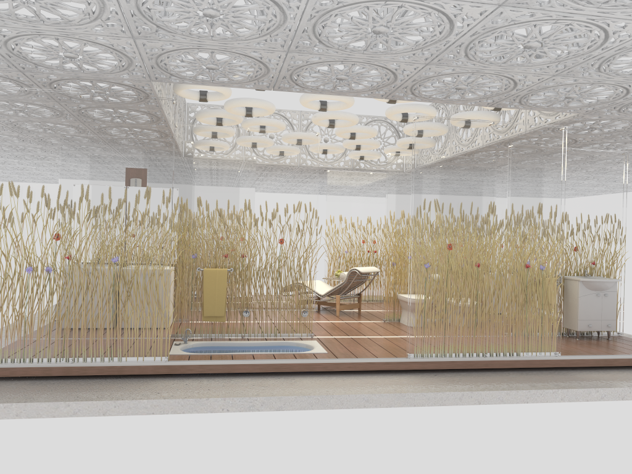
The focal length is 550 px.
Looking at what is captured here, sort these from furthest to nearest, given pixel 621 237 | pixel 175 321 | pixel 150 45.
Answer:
pixel 621 237 > pixel 175 321 > pixel 150 45

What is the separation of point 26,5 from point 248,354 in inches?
148

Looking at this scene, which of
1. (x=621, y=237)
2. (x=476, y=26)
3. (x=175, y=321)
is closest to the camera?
(x=476, y=26)

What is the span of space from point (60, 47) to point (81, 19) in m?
0.73

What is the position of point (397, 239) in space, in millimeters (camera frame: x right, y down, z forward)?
(1251, 33, 8439)

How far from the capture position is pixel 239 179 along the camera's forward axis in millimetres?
6761

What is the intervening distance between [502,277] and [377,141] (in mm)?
4746

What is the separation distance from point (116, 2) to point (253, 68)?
159 cm

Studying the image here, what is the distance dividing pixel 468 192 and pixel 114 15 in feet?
12.8

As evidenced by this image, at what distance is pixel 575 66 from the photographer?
15.3 ft

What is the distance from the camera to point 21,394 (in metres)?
4.78

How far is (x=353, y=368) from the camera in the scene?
18.9 feet

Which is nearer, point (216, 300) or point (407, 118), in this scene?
point (216, 300)

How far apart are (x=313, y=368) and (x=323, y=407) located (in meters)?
0.72

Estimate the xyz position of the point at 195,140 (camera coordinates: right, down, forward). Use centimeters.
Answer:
(-147, -118, 666)

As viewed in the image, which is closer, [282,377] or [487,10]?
[487,10]

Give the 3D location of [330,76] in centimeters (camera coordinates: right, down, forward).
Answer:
(14, -151, 517)

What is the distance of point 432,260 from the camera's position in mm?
5898

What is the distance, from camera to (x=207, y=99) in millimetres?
7051

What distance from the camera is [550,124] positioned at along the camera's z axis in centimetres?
702

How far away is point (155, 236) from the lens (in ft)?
17.6

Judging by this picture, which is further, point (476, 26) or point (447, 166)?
point (447, 166)

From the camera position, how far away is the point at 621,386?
562 cm
